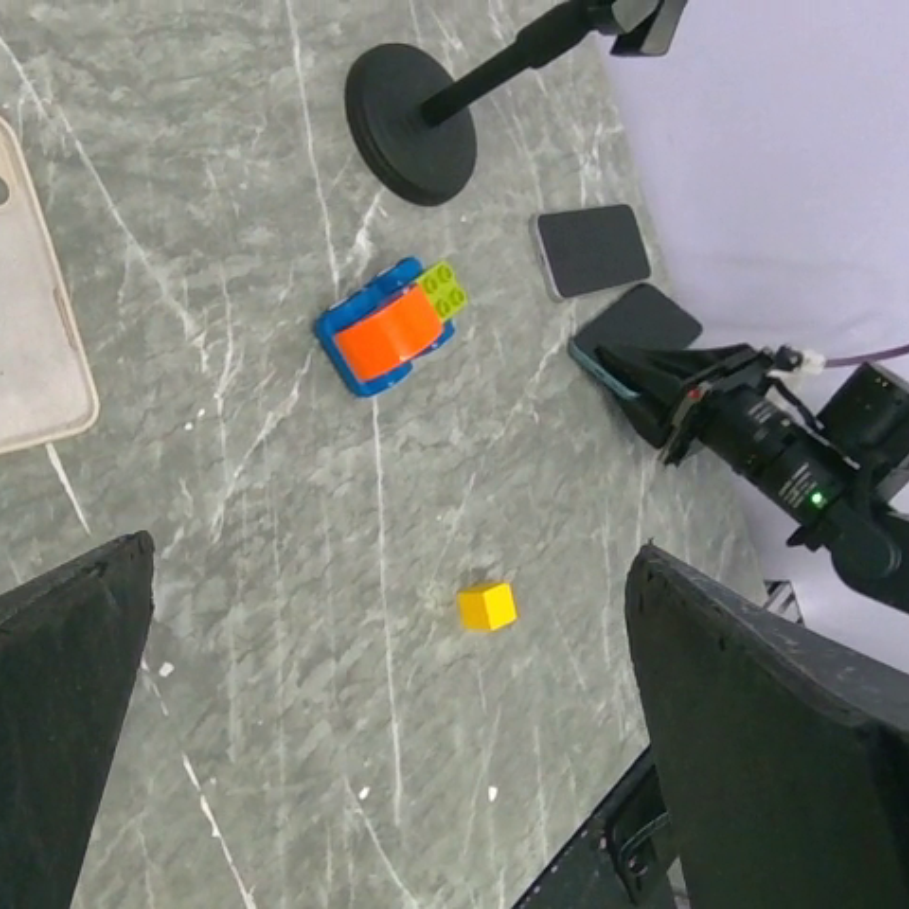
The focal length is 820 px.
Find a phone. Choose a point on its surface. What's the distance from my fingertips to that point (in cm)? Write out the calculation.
Where the fingertips would meet: at (386, 555), depth ≈ 14.9 cm
Phone: at (591, 245), depth ≈ 68.5 cm
Ahead = object depth − fingertip depth = 68.5 − 14.9 = 53.6 cm
Right of the fingertips ≈ 15.0 cm
Down from the fingertips ≈ -19.7 cm
Distance = √(ahead² + right² + down²) = √(53.6² + 15.0² + (-19.7)²) = 59.0 cm
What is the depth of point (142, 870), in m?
0.374
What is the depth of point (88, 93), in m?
0.408
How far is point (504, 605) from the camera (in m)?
0.524
